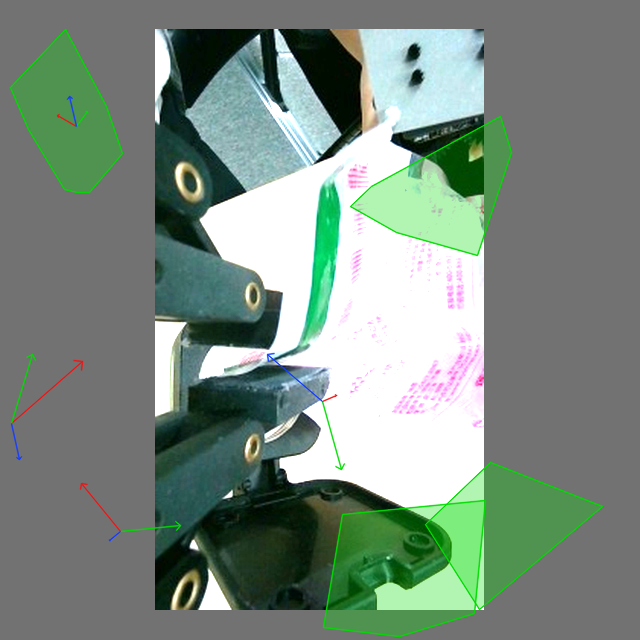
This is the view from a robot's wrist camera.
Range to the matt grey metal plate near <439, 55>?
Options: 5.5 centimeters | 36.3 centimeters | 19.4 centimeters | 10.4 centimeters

10.4 centimeters

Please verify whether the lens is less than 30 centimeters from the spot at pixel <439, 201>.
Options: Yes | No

Yes

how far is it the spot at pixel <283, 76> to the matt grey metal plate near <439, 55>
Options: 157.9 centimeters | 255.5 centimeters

157.9 centimeters

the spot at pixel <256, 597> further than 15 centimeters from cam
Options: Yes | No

No

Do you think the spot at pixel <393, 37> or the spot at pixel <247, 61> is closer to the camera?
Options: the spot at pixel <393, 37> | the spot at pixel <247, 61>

the spot at pixel <393, 37>

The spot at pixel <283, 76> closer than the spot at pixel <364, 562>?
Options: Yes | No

No

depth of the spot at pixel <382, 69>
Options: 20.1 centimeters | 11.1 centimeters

11.1 centimeters

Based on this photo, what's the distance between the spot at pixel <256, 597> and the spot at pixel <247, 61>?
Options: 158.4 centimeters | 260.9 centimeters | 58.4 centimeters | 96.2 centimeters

158.4 centimeters

